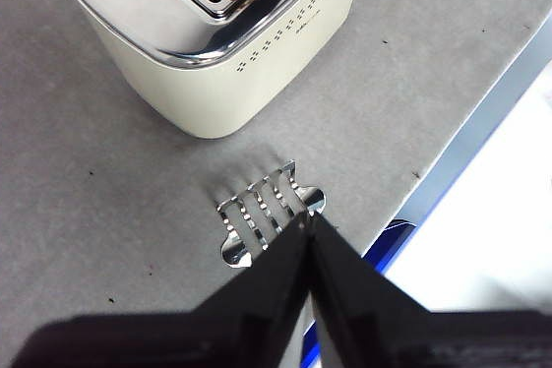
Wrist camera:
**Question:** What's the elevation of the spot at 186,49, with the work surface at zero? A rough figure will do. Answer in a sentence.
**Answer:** It's 0.18 m up.

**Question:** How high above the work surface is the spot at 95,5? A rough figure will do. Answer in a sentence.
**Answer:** It's 0.18 m up.

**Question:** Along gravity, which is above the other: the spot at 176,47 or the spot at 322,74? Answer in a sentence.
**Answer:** It's the spot at 176,47.

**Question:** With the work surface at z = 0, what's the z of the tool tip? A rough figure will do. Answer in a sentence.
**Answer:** I'd estimate 0.33 m.

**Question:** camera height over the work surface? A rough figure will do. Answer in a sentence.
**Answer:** It's 0.45 m up.

